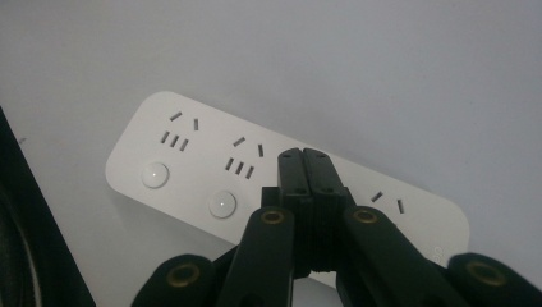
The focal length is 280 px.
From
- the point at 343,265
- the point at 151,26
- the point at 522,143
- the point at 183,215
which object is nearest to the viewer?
the point at 343,265

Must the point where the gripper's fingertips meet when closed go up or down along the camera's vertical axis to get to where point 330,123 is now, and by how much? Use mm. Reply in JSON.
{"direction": "up", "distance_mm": 28}

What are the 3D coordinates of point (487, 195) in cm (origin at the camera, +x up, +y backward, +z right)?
(-2.8, -18.7, 14.7)

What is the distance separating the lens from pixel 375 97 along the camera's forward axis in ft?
0.684

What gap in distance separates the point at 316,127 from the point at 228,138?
0.069 m

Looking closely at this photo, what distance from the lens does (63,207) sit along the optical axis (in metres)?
0.183

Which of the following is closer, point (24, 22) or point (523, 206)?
point (523, 206)

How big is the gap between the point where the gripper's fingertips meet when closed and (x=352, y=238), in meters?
0.051

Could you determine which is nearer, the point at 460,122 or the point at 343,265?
the point at 343,265

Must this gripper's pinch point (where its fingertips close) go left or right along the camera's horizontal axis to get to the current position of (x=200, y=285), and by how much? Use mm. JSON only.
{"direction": "left", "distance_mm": 22}

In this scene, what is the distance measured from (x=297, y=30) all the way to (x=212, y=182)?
0.147 m

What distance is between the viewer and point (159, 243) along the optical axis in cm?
17.6

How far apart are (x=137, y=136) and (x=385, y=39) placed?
20.0 centimetres

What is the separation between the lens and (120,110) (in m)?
0.205

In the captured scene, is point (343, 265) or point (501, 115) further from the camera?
point (501, 115)

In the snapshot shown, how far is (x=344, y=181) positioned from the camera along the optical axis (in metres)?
0.157

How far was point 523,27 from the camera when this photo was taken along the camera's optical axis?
22.8 cm

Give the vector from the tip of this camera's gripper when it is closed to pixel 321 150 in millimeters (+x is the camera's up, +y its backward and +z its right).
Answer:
(9, -84, 27)

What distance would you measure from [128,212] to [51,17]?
0.183 metres

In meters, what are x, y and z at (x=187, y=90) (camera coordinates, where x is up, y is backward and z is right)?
(0.048, -0.210, -0.063)

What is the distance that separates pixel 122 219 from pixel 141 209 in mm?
13

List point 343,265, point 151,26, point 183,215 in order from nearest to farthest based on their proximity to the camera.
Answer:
1. point 343,265
2. point 183,215
3. point 151,26

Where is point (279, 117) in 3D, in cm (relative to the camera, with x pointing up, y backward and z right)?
(2.6, -20.3, 0.6)

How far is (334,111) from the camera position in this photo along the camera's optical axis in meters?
0.205

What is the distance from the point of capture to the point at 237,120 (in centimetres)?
16.9

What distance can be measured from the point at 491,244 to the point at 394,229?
0.163 metres

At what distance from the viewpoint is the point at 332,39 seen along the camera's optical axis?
22.4 centimetres
